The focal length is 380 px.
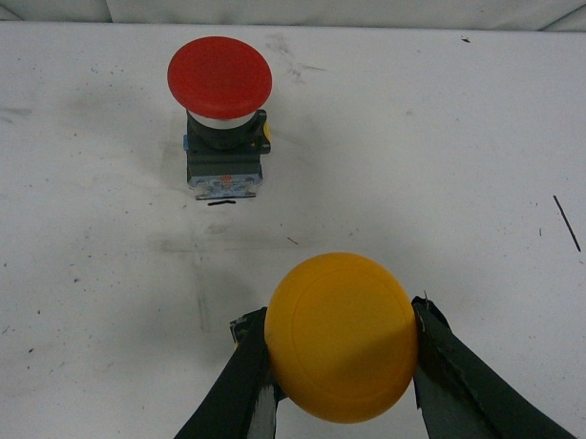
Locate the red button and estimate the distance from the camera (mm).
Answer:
[221,77], 145 mm

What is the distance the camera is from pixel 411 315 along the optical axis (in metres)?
0.089

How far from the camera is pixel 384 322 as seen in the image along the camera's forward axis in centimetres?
8.6

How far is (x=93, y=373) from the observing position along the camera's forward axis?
0.162 meters

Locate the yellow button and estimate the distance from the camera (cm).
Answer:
[342,342], 8.4 cm

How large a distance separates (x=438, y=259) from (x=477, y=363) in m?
0.142

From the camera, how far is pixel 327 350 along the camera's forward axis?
0.083 metres

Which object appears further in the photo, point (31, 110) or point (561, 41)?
point (561, 41)

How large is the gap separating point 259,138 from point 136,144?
0.260ft

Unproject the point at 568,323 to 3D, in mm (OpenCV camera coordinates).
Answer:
(151, 57, 204)

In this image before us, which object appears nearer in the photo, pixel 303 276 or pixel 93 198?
pixel 303 276

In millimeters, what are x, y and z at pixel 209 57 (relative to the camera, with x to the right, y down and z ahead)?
(-32, -62, 147)

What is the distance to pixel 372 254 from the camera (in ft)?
0.670

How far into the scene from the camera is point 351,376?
8.2cm

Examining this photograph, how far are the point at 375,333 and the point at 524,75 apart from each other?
11.21 inches

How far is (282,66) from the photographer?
250 mm

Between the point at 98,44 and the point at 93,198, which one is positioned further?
the point at 98,44

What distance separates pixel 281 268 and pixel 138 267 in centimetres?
6.9

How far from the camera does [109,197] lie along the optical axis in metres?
0.196
